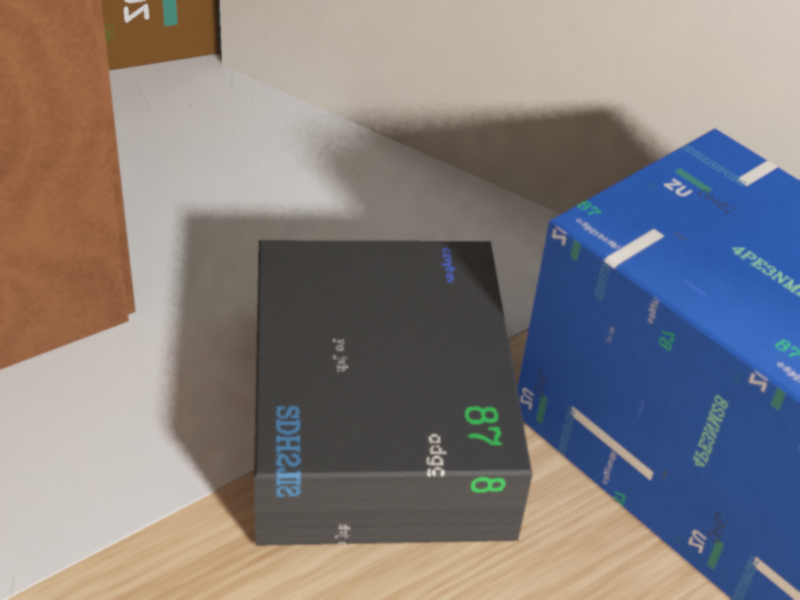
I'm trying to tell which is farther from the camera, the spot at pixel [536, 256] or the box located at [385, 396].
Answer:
spot at pixel [536, 256]
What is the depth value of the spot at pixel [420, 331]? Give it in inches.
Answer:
13.9
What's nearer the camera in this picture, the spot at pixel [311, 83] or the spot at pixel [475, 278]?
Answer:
spot at pixel [475, 278]
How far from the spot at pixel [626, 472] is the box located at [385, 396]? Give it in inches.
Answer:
2.7
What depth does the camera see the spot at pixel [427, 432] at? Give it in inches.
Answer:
12.9
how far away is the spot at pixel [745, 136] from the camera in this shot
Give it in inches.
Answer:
15.1
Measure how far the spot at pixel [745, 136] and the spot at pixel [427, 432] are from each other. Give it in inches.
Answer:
5.5
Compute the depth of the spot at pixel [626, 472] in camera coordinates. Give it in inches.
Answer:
13.5
